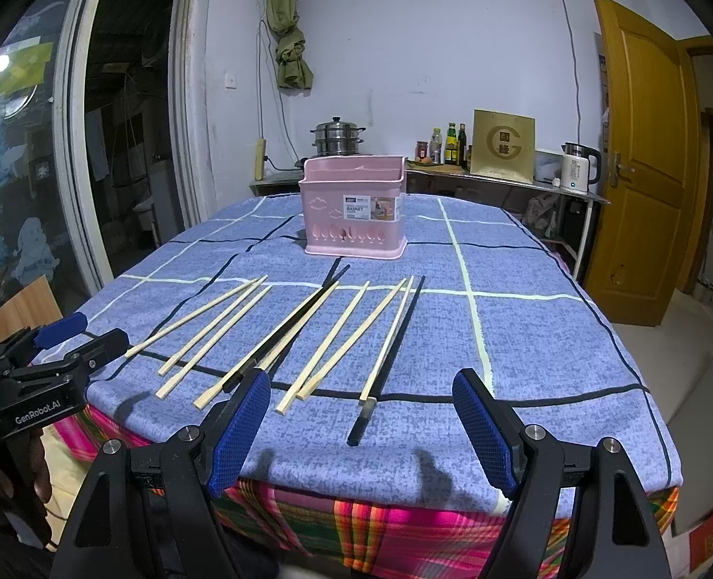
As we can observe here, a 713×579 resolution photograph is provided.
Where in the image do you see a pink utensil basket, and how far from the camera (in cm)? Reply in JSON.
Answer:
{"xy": [355, 206], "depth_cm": 38.7}

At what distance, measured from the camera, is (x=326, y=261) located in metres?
0.397

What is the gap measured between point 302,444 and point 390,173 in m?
0.358

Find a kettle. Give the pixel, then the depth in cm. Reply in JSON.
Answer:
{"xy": [578, 168], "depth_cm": 96.1}

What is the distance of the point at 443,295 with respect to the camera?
12.33 inches

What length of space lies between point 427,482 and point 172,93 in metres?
1.676

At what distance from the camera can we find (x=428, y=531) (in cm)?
12.0

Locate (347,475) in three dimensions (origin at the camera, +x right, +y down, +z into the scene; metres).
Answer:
(-0.005, 0.096, 0.129)

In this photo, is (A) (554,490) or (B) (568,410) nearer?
(A) (554,490)

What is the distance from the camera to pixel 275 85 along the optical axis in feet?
4.669

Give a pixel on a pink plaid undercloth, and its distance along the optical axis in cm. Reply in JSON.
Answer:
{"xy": [385, 525], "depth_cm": 12.5}

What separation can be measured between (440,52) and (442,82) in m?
0.206

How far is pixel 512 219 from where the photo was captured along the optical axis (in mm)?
596

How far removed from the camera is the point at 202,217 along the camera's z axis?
1.271 metres

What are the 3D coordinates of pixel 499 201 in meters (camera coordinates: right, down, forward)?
(0.826, -0.513, 1.499)

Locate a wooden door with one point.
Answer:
(642, 168)

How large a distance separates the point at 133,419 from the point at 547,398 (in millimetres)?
313

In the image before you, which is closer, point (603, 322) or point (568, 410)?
point (568, 410)

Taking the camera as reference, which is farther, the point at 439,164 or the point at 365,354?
the point at 439,164

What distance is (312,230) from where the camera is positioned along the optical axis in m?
0.426

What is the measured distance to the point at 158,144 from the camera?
2.119m
